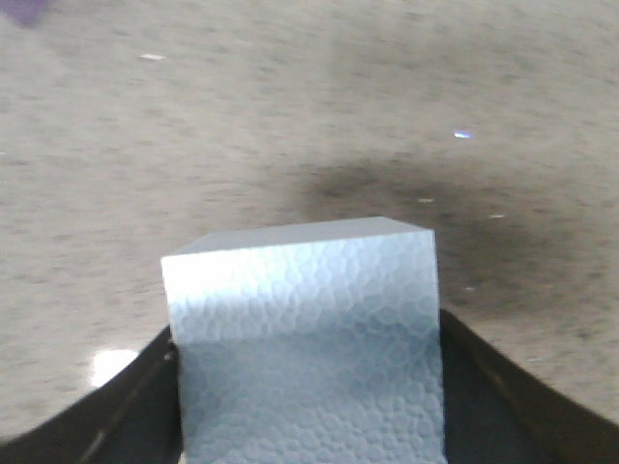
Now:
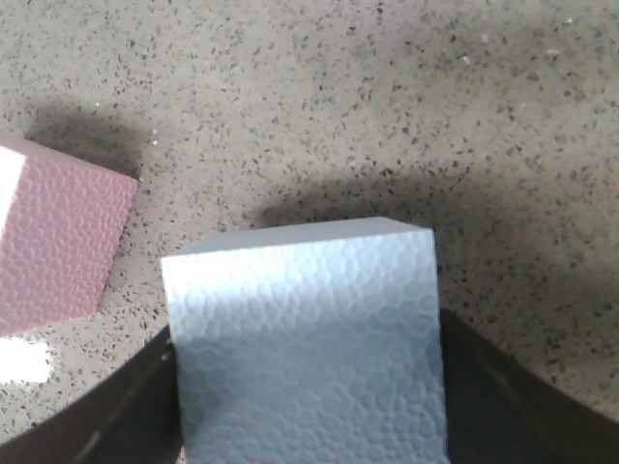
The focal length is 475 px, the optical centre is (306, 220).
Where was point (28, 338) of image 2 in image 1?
out of view
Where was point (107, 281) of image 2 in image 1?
out of view
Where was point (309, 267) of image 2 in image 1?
moved
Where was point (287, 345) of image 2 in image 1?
moved
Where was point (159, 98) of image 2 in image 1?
out of view
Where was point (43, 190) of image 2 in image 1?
out of view
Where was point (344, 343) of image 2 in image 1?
moved
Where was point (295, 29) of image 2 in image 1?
out of view
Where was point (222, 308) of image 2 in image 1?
moved
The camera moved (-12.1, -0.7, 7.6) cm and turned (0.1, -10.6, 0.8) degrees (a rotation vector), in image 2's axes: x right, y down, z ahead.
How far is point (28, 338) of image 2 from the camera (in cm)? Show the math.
Same point in image 1: out of view, so can't triangulate
Depth by eye ~ 20.8 cm
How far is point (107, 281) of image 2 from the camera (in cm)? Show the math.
Same point in image 1: out of view, so can't triangulate
Depth by eye ~ 20.0 cm
